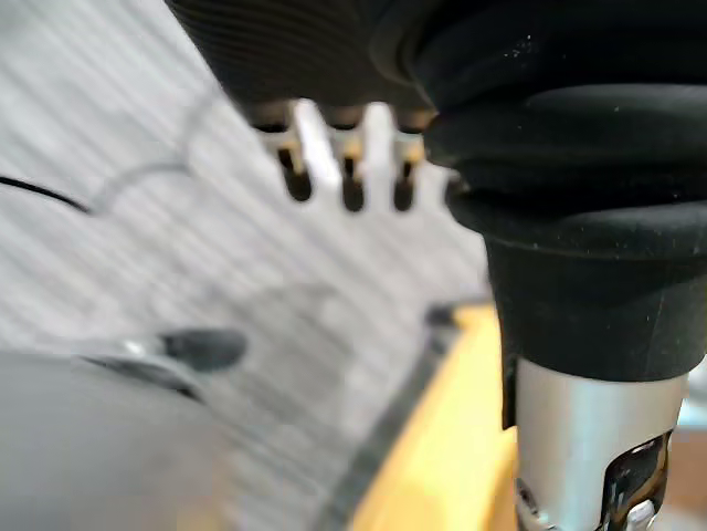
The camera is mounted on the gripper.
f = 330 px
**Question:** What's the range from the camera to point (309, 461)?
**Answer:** 22.3 inches

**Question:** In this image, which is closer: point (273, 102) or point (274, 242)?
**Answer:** Point (273, 102)

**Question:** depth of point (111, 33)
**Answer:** 20.4 inches

